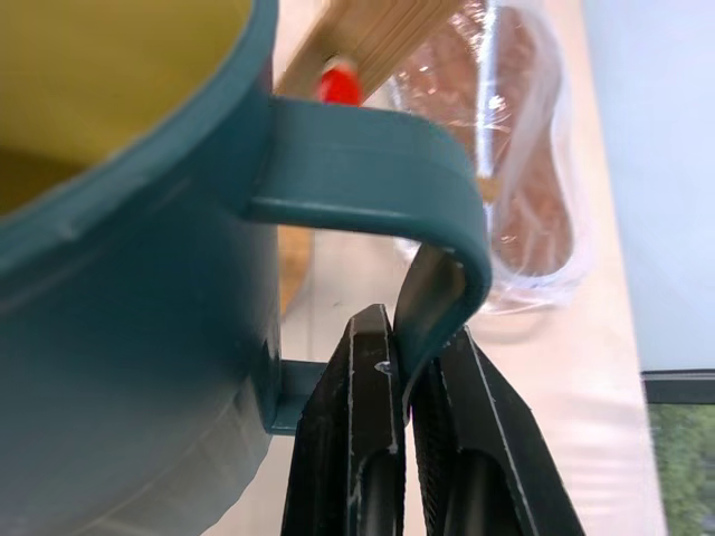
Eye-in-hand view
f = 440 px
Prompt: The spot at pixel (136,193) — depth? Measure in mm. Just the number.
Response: 41

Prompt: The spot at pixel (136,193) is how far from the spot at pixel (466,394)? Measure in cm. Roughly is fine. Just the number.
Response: 5

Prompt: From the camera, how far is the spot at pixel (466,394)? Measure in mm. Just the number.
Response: 64

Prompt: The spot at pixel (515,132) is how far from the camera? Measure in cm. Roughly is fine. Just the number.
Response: 29

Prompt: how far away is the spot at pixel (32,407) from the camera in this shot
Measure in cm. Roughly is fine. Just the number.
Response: 5

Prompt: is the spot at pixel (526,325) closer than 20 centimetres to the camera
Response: no

